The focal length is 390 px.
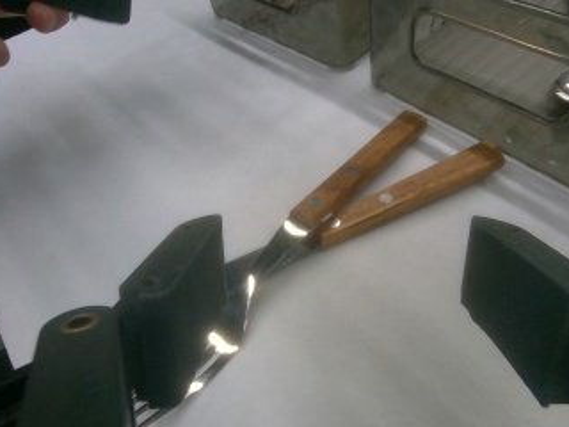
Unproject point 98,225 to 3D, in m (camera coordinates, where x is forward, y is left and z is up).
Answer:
(0.221, 0.103, -0.006)

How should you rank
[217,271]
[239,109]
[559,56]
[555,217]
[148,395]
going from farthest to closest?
1. [239,109]
2. [555,217]
3. [559,56]
4. [217,271]
5. [148,395]

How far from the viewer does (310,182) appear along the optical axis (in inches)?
8.29

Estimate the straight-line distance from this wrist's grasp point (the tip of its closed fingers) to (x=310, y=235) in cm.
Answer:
6.3

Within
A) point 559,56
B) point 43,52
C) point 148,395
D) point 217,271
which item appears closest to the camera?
point 148,395

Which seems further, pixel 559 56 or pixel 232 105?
pixel 232 105

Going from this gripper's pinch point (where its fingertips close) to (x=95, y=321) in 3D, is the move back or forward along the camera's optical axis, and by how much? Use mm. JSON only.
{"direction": "back", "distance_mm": 46}

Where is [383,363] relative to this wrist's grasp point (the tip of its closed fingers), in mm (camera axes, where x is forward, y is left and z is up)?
(39, -23, -53)

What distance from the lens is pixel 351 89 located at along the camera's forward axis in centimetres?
24.9

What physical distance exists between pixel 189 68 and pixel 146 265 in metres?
0.252

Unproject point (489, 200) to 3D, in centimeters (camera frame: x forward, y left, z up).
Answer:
(18.3, -10.1, 0.7)

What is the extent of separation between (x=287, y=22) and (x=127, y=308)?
0.812 feet

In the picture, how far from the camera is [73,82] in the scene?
1.015 ft

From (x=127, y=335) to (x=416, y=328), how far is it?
0.123 m

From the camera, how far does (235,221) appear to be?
20.5 cm

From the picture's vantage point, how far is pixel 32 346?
18.6 centimetres

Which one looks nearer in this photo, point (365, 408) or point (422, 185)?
point (365, 408)

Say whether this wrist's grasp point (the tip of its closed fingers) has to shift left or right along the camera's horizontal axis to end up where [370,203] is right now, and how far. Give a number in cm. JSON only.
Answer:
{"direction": "right", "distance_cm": 2.5}

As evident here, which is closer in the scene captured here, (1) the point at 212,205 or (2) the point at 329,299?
(2) the point at 329,299

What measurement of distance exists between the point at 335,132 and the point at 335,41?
62 mm

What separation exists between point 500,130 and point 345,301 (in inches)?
4.51

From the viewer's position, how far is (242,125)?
248 mm

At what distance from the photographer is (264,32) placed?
294mm

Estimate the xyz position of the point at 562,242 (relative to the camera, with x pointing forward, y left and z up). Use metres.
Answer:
(0.164, -0.124, -0.013)

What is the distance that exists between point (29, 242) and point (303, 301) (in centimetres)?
16.0

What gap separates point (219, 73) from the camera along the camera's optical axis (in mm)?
284

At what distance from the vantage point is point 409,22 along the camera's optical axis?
0.614ft
